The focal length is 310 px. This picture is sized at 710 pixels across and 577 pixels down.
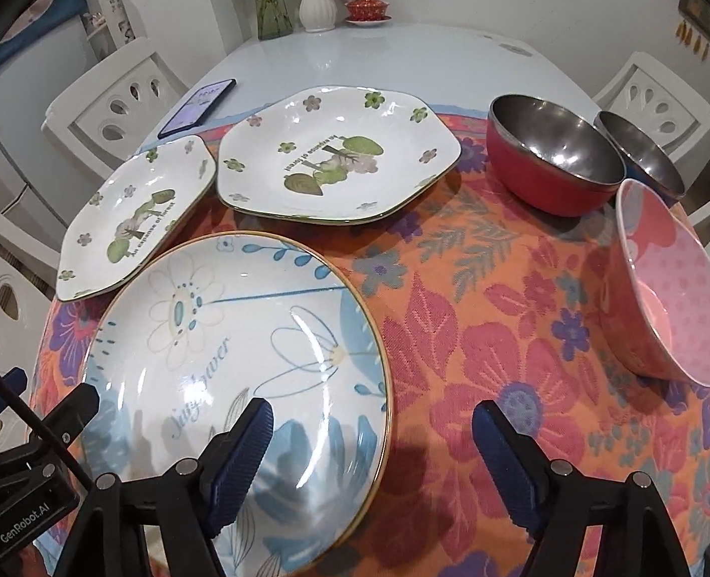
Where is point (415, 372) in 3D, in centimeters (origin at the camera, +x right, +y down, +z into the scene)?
(3.3, 4.5, 16.2)

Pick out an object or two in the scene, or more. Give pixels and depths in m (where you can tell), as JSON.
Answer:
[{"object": "red lidded dish", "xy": [365, 9]}, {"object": "blue steel bowl", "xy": [640, 151]}, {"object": "pink bowl", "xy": [675, 287]}, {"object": "red steel bowl", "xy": [550, 162], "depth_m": 0.156}, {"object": "large round sunflower plate", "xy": [245, 358], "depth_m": 0.167}]

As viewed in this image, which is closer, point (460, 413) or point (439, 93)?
point (460, 413)

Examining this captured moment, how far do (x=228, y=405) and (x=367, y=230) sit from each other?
14.4 centimetres

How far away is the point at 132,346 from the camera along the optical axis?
6.62 inches

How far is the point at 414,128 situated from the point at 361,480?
0.27m

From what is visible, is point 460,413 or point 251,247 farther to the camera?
point 251,247

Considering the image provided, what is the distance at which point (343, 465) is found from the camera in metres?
0.13

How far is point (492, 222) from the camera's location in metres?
0.21

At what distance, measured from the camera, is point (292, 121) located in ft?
0.88

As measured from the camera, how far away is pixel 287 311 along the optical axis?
0.577 feet

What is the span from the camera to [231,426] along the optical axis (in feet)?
0.49

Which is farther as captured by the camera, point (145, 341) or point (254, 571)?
point (145, 341)

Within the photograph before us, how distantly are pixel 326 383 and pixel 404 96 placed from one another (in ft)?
0.86

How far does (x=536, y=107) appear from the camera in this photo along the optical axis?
0.672 ft

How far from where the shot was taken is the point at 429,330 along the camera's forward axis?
17.3cm

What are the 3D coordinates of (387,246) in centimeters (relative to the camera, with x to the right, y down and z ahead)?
(2.1, -2.8, 20.3)

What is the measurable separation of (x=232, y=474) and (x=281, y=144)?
269 millimetres
